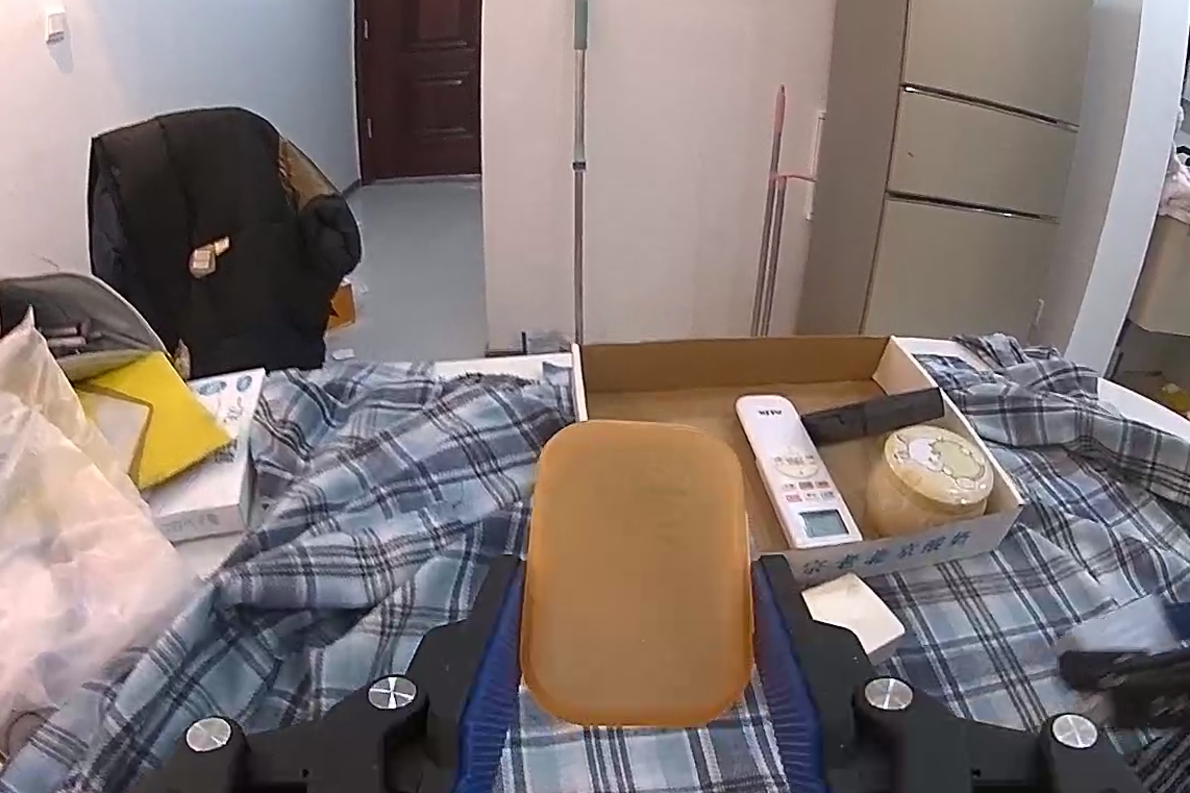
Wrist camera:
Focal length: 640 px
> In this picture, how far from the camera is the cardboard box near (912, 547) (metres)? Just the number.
0.312
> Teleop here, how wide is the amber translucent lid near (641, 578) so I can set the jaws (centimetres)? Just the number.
4.0
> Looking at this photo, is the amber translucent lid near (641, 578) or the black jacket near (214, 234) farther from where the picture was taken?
black jacket
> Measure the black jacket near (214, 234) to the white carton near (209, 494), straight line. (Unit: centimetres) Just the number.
114.2
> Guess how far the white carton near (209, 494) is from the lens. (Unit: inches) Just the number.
12.4
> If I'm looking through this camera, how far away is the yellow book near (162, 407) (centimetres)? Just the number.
35.5
